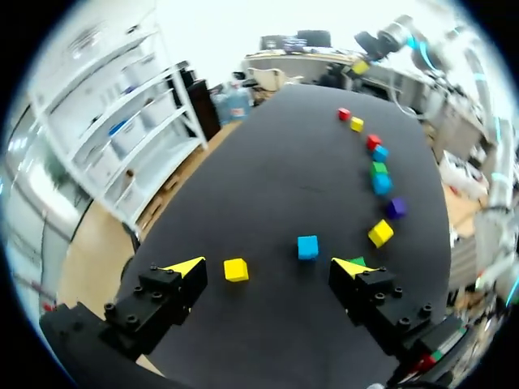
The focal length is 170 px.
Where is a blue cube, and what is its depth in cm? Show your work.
Position in the image: (306, 243)
Endpoints: (307, 235), (308, 259)
Apparent span = √((308 - 307)² + (259 - 235)²) = 24 px
Real span ≈ 3.8 cm
Depth = focal length · real span / apparent span = 170 · 3.8 / 24 = 26.9 cm
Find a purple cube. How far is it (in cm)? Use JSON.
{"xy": [397, 210], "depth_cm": 25.5}
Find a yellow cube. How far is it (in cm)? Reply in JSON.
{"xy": [381, 232], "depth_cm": 24.0}
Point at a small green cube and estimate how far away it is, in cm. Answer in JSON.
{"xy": [379, 168], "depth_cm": 31.9}
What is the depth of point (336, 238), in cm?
28.1
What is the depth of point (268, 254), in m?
0.285
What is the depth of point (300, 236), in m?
0.296
